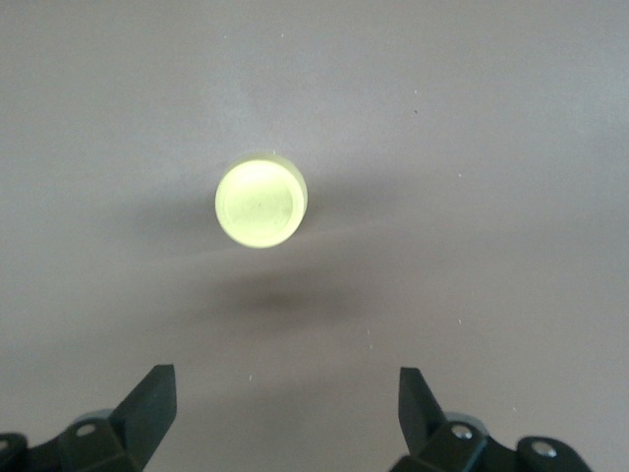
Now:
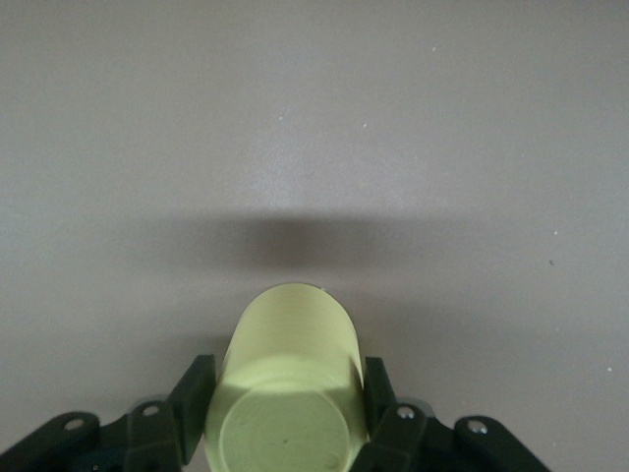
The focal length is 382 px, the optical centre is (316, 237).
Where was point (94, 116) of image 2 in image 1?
[95, 53]
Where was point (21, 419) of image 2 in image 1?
[91, 269]
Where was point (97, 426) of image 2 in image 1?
on the gripper
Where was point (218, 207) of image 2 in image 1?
[195, 105]
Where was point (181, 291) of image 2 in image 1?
[181, 166]
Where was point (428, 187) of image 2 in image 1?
[330, 72]
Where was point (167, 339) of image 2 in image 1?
[178, 200]
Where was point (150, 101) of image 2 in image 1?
[133, 37]
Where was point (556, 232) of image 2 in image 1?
[417, 90]
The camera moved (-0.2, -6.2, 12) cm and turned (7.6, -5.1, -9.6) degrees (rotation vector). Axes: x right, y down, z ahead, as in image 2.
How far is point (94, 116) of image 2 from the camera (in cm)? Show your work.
Match in image 1: (95, 53)
Lens distortion: small
Corrected for the turn = (95, 53) rotated by (-7.6, 5.1, 9.6) degrees = (175, 90)
Shift in x = 175 - 94 = 81 px
Pixels from centre = 175 - 316 = -141 px
Depth = (focal length * move right - pixels from centre * move ahead) / shift = (382 * (-0.2) - (-141) * 12) / 81 = (-76.4 - (-1692)) / 81 = 1615.6 / 81 = 19.9 cm
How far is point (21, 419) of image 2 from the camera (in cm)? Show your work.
Match in image 1: (91, 269)
Lens distortion: small
Corrected for the turn = (91, 269) rotated by (-7.6, 5.1, 9.6) degrees = (126, 284)
Shift in y = 284 - 419 = -135 px
Pixels from centre = 284 - 237 = 47 px
Depth = (focal length * move down - pixels from centre * move ahead) / shift = (382 * (-6.2) - 47 * 12) / (-135) = (-2368.4 - 564) / (-135) = -2932.4 / (-135) = 21.7 cm
